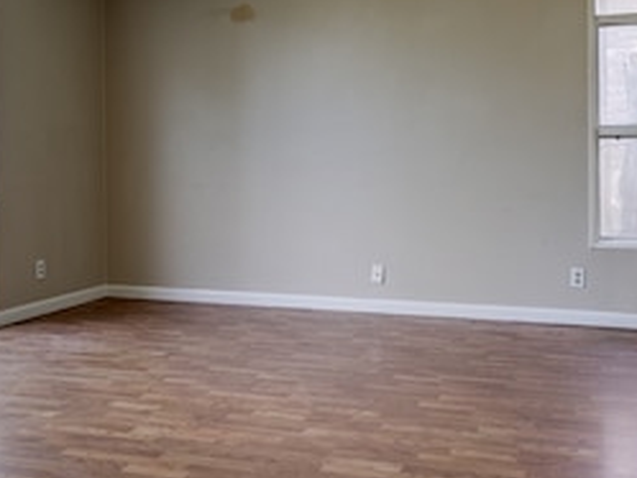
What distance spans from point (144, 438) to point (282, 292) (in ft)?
9.10

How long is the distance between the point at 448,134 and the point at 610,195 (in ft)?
3.67

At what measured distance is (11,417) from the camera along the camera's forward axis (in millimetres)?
3154

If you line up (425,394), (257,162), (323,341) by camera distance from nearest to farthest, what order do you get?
1. (425,394)
2. (323,341)
3. (257,162)

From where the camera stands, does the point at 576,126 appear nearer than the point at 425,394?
No

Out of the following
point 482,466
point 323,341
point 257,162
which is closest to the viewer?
point 482,466

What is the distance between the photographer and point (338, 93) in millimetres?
5395

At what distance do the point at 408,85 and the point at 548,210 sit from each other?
4.20ft

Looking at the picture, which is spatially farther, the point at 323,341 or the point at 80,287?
the point at 80,287

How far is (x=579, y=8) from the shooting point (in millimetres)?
4874

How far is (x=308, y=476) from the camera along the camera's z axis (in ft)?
8.60

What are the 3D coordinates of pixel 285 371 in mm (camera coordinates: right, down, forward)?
(-183, 675, 3934)

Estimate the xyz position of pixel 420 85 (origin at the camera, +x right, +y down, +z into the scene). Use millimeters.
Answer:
(716, -1102, 5219)

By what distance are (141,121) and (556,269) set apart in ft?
10.8

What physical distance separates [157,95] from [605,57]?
10.8ft

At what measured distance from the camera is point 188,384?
12.1ft

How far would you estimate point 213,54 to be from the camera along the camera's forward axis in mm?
5605

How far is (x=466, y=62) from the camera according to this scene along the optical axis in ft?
16.8

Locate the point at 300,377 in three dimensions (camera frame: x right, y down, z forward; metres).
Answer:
(-0.10, 0.68, 3.84)

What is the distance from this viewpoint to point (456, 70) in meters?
5.14

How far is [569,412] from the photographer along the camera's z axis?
332cm

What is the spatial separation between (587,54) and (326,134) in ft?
6.06

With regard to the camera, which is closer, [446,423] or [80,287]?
[446,423]
